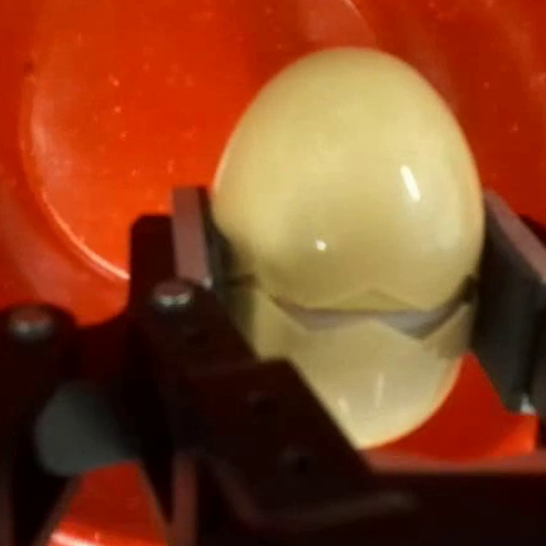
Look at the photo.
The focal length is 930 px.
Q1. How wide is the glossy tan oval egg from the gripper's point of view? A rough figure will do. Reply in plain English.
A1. Close to 41 mm.

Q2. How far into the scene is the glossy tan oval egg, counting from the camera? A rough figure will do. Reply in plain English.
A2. Its depth is about 142 mm.

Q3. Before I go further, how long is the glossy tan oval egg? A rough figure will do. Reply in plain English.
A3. It measures roughly 63 mm.

